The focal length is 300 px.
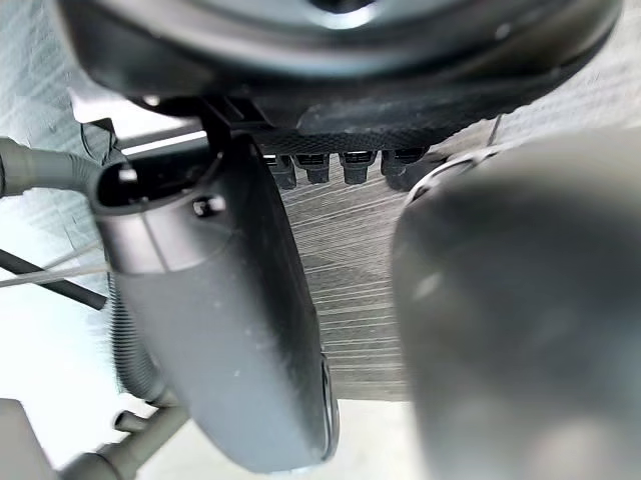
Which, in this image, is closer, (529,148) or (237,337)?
(237,337)

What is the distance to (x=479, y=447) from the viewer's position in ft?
0.263

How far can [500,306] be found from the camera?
0.101 meters

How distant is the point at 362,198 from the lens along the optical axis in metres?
0.678

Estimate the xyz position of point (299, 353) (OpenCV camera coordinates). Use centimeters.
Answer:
(-0.7, 2.8, 7.7)

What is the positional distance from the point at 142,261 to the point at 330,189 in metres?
0.662

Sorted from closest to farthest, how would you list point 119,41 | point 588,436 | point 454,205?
point 119,41 → point 588,436 → point 454,205

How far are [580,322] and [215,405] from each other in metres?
0.101

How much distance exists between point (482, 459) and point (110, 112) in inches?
4.47

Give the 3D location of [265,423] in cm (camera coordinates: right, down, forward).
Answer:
(-1.5, 4.3, 7.3)

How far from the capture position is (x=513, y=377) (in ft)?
0.280

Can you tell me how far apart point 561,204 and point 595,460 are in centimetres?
9.5

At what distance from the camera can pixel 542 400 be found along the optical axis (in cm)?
7.9

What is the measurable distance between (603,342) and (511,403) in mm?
30

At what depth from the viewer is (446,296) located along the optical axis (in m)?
0.111

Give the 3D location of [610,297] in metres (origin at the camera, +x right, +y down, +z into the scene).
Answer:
(0.085, 0.016, 0.091)

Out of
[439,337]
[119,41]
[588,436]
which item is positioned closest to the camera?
[119,41]

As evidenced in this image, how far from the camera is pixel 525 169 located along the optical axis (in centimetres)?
14.4

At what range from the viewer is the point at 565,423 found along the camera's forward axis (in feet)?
0.244

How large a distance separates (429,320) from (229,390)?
7.5cm

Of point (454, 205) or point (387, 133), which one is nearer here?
point (387, 133)

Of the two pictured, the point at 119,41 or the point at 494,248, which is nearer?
the point at 119,41

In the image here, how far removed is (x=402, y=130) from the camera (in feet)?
0.250
